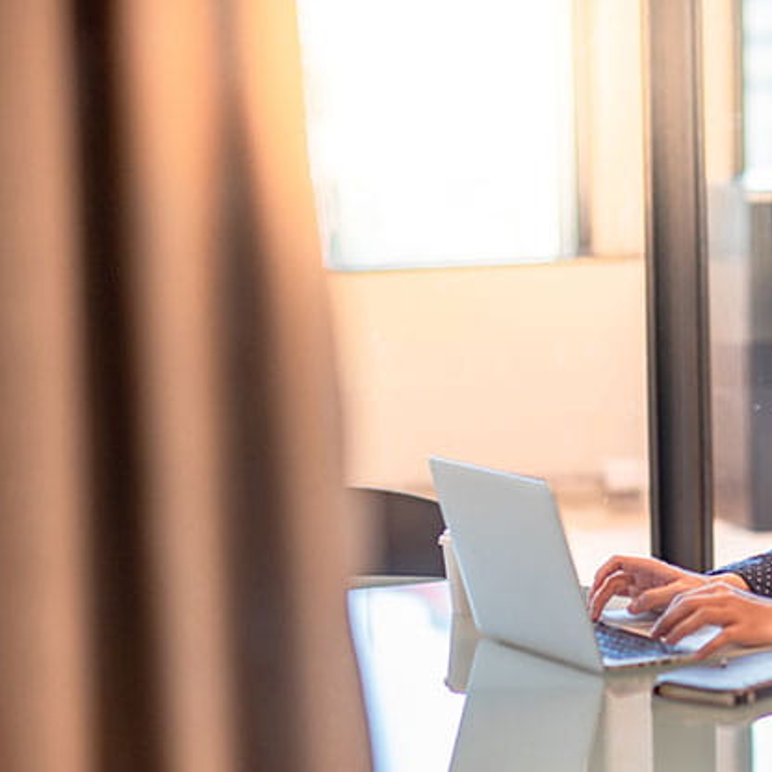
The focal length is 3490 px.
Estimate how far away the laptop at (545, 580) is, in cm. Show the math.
Endpoints: (432, 458), (672, 663)
Actual size ≈ 31.1 cm
Apparent size = √((672 - 432)² + (663 - 458)²) = 316 px
Distance = focal length × actual size / apparent size = 3490 × 31.1 / 316 = 343.5 cm
